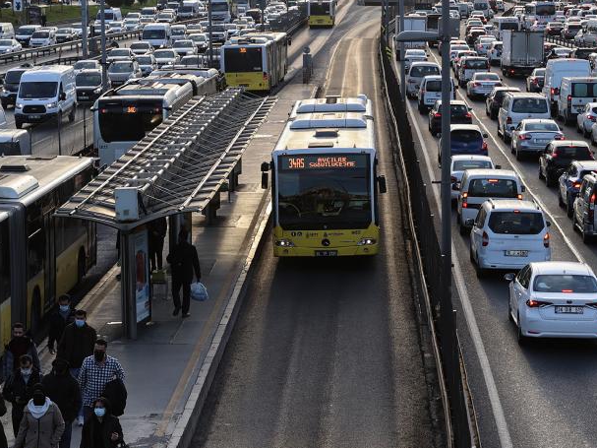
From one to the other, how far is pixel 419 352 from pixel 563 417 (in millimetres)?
4494

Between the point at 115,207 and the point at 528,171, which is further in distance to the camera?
the point at 528,171

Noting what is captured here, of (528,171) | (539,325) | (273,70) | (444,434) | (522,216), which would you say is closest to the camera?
(444,434)

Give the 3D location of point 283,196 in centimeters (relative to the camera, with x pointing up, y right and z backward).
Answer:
(60, -32, -3249)

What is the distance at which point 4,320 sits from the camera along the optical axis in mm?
23745

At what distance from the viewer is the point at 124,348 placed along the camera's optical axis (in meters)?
25.1

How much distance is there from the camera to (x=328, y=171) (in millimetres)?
32420

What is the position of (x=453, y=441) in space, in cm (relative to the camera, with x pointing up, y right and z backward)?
(-258, 185, -1773)

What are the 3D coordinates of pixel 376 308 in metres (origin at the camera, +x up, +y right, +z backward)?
(-1.65, 1.52, -29.15)

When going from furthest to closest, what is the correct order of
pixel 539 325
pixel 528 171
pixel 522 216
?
pixel 528 171
pixel 522 216
pixel 539 325

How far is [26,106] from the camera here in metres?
60.8

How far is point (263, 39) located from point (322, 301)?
1878 inches

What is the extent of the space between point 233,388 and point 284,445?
3292 millimetres

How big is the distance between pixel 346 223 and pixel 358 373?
8928 mm

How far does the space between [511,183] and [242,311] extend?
34.9ft

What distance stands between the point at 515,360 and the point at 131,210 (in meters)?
6.91

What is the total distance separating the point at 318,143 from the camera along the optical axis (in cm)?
3317

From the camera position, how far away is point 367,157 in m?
32.4

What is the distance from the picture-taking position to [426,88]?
6871cm

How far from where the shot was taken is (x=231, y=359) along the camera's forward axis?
82.4 ft

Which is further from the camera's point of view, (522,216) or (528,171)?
(528,171)

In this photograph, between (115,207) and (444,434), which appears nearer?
(444,434)

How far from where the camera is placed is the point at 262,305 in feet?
97.1
